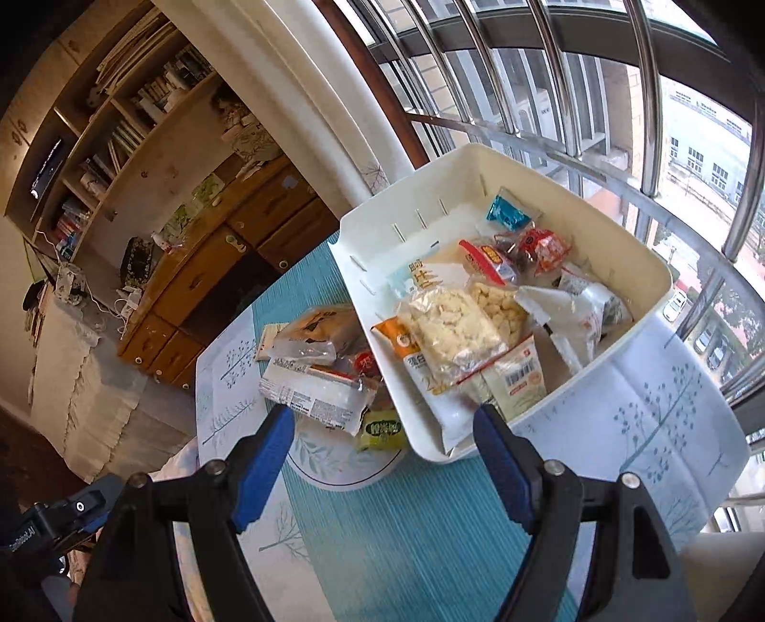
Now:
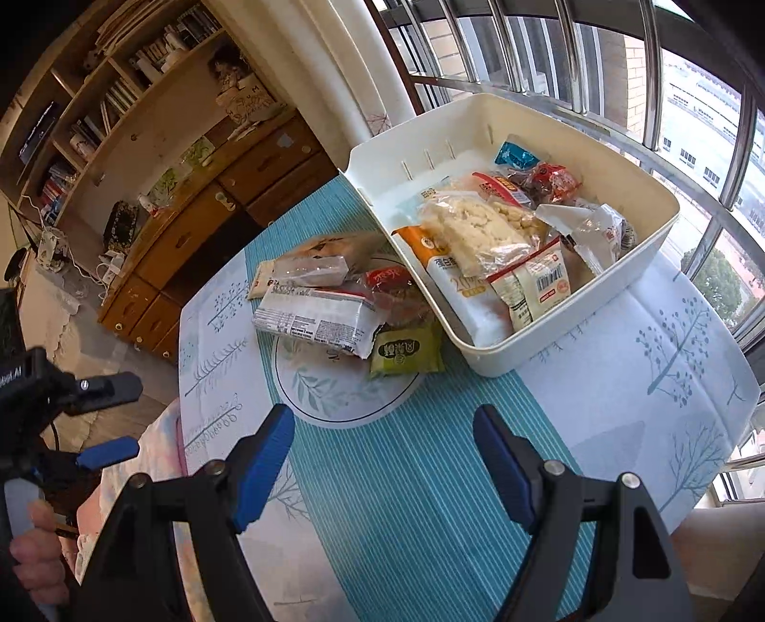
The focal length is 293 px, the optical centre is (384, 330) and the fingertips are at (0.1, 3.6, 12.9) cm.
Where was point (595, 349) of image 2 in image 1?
[570, 430]
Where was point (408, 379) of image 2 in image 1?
[392, 454]
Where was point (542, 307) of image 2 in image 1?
[512, 401]
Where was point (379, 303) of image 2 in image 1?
[366, 385]
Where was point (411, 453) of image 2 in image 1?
[394, 518]
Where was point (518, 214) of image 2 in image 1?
[498, 296]
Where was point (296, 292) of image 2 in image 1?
[294, 367]
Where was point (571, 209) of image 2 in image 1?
[550, 294]
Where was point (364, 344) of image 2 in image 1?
[353, 423]
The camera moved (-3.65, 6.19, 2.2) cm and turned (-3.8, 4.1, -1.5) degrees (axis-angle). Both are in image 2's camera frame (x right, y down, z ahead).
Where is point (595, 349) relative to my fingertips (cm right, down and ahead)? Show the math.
Match in image 1: (570, 430)
Lens distortion: too large to triangulate
Estimated depth ≈ 20.4 cm
Right of the camera ≈ 18.3 cm
Down from the camera ≈ 1.7 cm
From the fingertips = (right, down, depth) - fingertips = (18.3, 1.7, 20.4) - (0.1, 3.6, 12.9) = (18.2, -1.9, 7.5) cm
Between the fingers? no
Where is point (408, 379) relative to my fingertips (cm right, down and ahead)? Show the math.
Match in image 1: (392, 454)
Lens distortion: too large to triangulate
Estimated depth ≈ 26.4 cm
Right of the camera = (x - centre x) * depth / focal length = (408 - 384) * 26.4 / 293 = 2.2 cm
Down from the camera = (y - centre y) * depth / focal length = (379 - 330) * 26.4 / 293 = 4.4 cm
From the fingertips = (right, down, depth) - fingertips = (2.2, 4.4, 26.4) - (0.1, 3.6, 12.9) = (2.1, 0.8, 13.5) cm
Between the fingers? no
